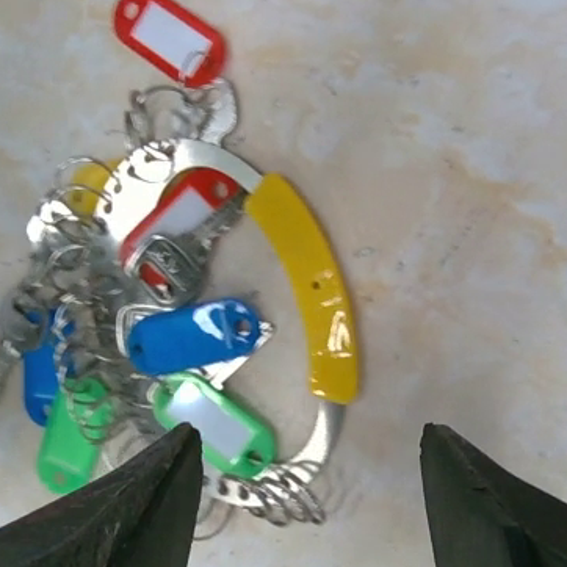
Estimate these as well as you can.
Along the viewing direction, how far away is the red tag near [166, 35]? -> 0.217 metres
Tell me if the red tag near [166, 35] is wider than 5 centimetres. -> no
